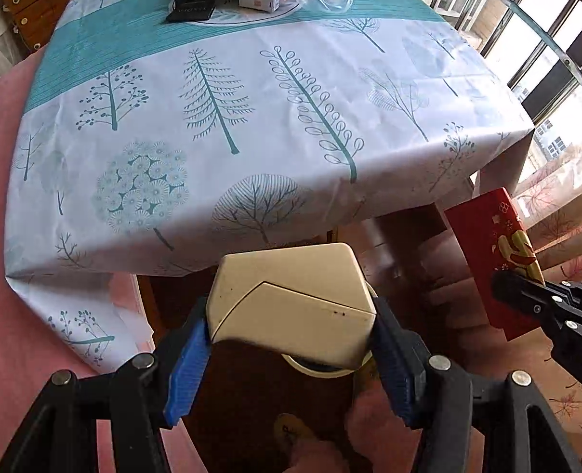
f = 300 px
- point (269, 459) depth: 68.7 cm
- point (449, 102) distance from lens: 27.9 cm
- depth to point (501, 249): 15.0 cm
